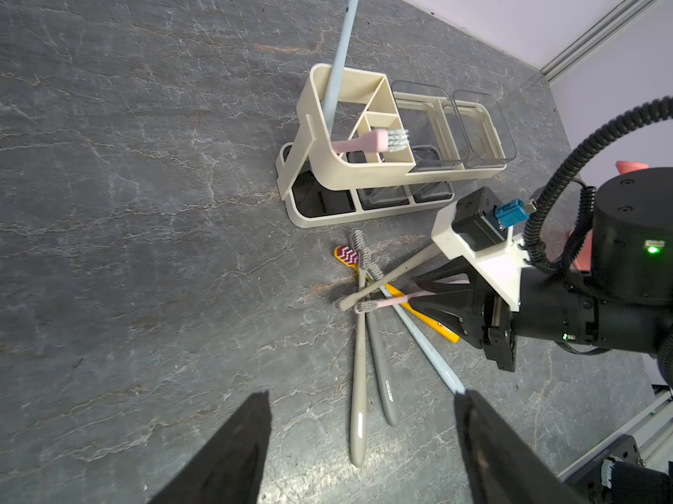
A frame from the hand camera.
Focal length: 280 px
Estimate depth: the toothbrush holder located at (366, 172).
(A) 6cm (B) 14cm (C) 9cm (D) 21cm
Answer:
D
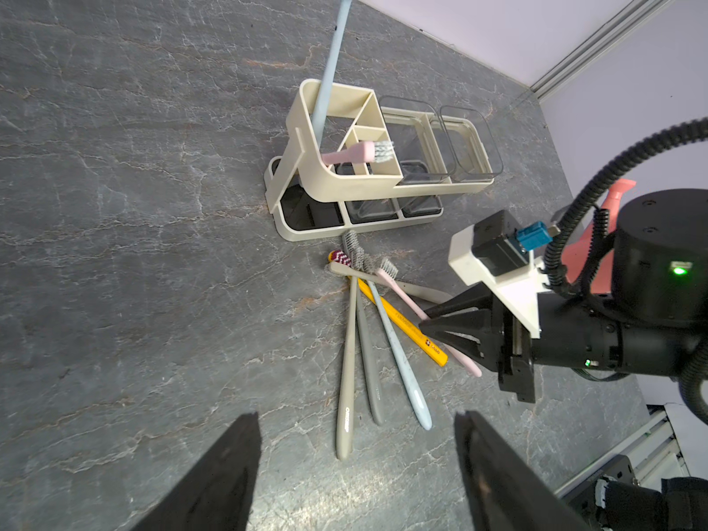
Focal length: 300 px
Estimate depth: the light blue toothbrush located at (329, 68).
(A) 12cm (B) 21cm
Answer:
B
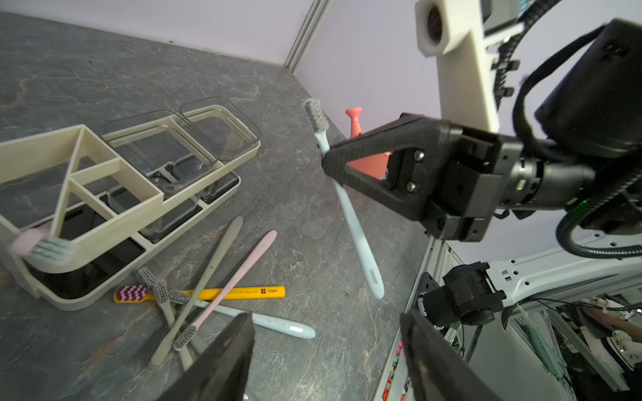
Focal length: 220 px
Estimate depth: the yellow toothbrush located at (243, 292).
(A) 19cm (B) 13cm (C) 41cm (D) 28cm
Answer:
D
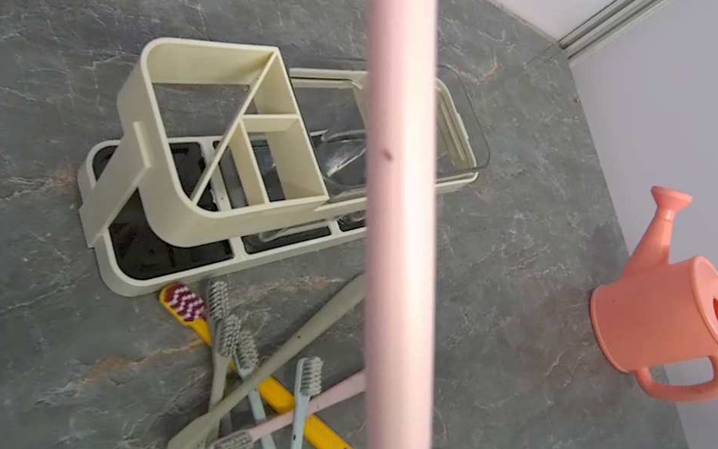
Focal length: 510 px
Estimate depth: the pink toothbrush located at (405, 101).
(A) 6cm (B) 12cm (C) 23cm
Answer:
A
